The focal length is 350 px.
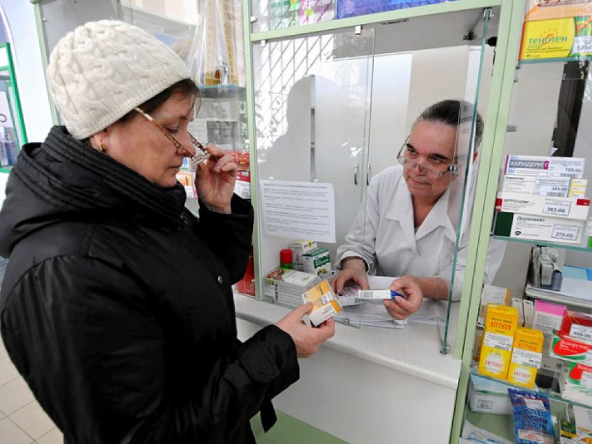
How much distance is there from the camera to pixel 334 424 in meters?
1.29

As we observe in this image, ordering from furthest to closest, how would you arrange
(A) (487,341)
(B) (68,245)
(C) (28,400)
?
(C) (28,400)
(A) (487,341)
(B) (68,245)

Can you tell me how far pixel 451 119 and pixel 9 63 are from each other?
15.1 feet

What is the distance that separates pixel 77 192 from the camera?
2.32 feet

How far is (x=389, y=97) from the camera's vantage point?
1.80m

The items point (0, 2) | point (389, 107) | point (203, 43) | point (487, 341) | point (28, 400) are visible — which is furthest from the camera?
point (0, 2)

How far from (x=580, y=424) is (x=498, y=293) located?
0.46 metres

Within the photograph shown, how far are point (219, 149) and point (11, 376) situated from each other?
9.10 feet

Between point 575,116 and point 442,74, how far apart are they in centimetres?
67

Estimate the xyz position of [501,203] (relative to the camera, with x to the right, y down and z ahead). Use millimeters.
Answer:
(545, -47, 911)

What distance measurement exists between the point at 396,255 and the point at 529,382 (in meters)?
0.76

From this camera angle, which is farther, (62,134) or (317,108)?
(317,108)

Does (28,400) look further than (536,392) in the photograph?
Yes

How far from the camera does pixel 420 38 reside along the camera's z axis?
1.27 metres

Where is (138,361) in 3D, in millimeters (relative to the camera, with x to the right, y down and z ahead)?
(-302, 268, 679)

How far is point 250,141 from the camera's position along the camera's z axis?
1280 millimetres

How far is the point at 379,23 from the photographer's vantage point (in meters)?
0.98

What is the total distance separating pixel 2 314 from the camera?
26.7 inches

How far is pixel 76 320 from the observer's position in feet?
2.10

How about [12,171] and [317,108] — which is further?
[317,108]

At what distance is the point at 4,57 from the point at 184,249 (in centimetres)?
468

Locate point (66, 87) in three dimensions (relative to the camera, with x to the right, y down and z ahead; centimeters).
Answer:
(-48, -28, 74)

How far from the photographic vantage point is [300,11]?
112 cm
